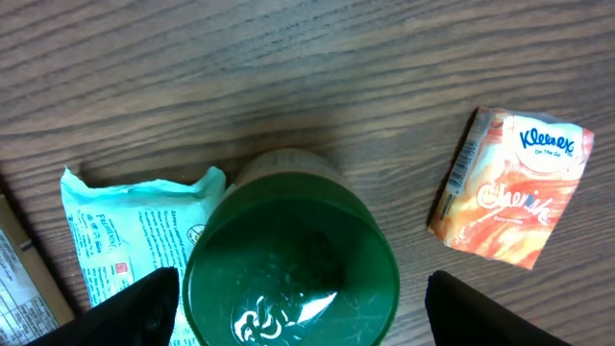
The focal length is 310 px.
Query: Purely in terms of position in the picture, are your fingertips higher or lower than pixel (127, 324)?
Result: higher
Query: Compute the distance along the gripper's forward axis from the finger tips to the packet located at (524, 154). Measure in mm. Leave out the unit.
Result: 65
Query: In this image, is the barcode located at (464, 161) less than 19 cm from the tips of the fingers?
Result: yes
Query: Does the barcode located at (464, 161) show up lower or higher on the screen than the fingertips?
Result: higher
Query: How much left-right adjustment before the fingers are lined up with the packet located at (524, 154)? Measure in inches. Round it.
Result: right by 4
